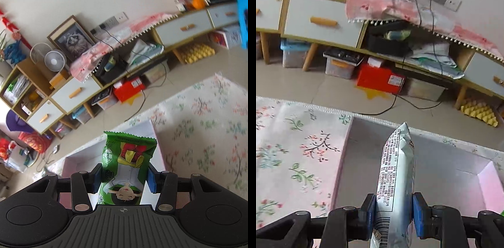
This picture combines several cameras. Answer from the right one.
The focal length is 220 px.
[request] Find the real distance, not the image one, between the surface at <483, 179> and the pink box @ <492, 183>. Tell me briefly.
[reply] The distance is about 1.0 inches.
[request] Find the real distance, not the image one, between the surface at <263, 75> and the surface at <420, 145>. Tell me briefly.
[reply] The distance is about 36.3 inches.
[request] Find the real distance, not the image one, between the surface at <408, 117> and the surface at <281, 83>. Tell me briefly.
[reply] The distance is about 24.4 inches.
